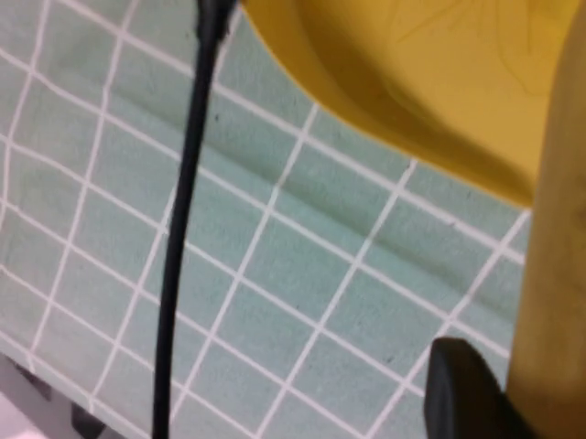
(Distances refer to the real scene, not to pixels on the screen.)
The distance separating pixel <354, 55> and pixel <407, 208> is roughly 0.067 metres.
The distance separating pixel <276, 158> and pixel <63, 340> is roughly 0.183 metres.
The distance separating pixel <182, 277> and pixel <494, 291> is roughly 0.154 metres.
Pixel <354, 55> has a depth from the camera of 0.225 metres.
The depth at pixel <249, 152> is 0.257 metres.
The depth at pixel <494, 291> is 0.234 metres.
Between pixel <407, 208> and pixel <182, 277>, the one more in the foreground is pixel <407, 208>.
